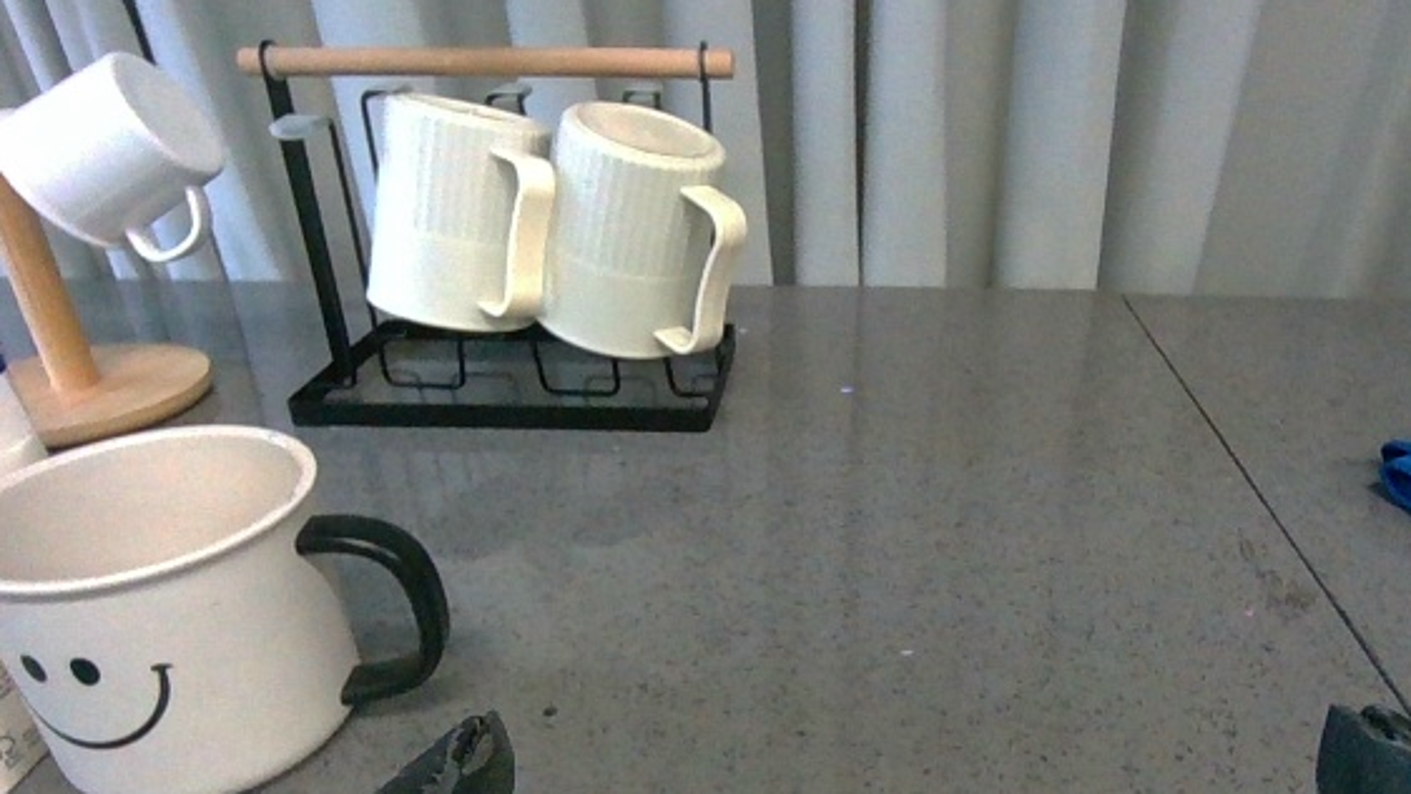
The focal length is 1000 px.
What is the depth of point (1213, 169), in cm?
70.1
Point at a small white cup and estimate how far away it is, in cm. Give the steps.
Position in the image: (465, 177)
Edge pixels: (452, 330), (472, 105)
Size in pixels = √((472 − 452)² + (330 − 105)²) = 226 px
Real size ≈ 10.4 cm
Depth = focal length × real size ÷ size in pixels = 1000 × 10.4 ÷ 226 = 46.0 cm
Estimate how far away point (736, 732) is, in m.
0.331
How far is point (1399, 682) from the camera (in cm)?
35.3
